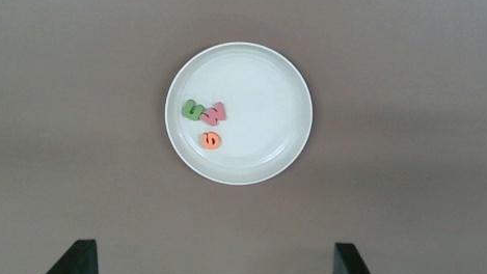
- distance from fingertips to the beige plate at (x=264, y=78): 400 mm
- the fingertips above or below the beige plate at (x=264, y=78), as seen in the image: below
